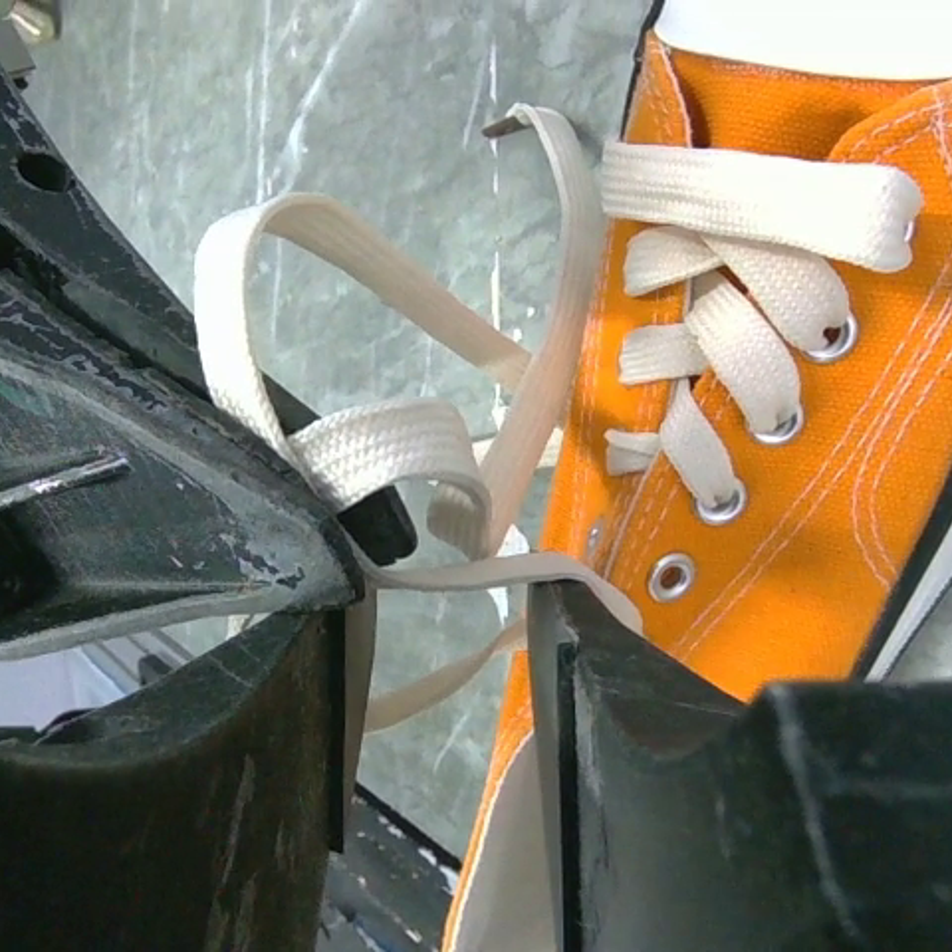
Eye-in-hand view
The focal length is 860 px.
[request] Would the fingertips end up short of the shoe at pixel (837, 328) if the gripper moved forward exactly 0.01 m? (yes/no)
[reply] Yes.
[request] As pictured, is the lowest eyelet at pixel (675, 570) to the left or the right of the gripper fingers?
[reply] Right.
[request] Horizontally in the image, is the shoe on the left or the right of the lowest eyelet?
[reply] Right.
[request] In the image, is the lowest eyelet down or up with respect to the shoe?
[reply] Down.
